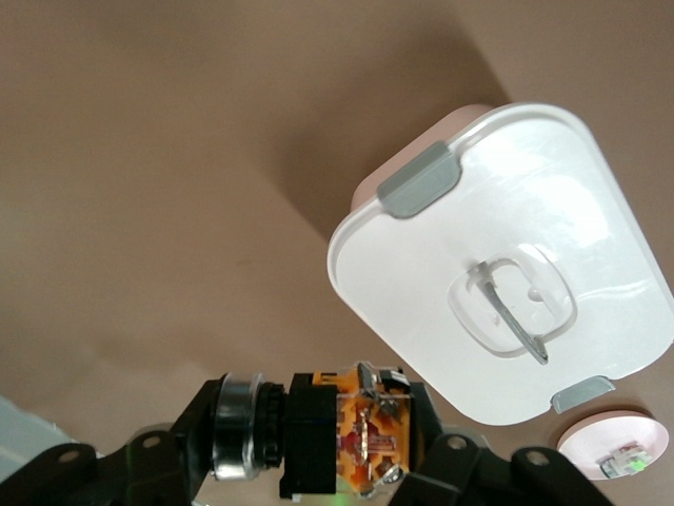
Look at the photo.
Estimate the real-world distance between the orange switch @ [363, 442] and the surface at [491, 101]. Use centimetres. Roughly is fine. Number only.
40
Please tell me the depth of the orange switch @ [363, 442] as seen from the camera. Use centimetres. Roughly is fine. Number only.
13
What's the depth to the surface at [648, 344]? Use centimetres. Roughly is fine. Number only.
40
